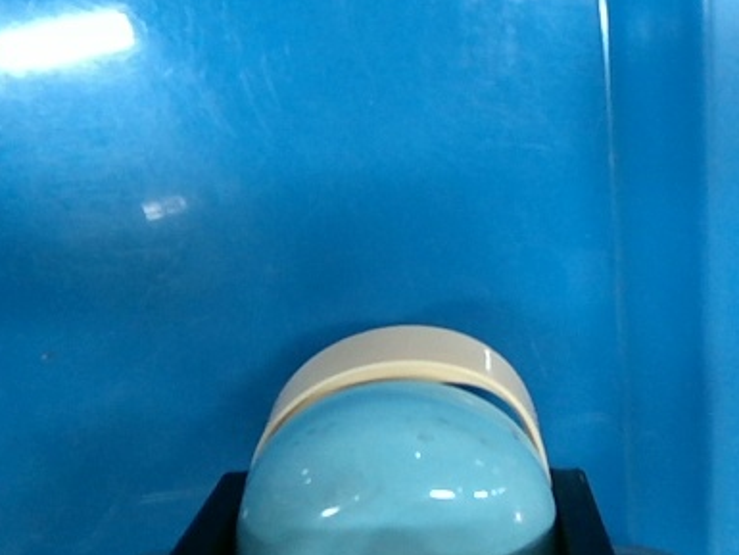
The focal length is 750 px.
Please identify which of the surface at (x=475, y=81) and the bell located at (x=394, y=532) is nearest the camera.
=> the bell located at (x=394, y=532)
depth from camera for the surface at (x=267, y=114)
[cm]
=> 16.0 cm
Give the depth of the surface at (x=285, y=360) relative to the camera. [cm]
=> 17.6 cm
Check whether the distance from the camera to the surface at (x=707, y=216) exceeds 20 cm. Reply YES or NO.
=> NO
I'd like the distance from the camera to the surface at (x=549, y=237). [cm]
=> 16.0 cm
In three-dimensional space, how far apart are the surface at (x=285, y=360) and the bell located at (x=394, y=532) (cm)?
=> 6.6 cm
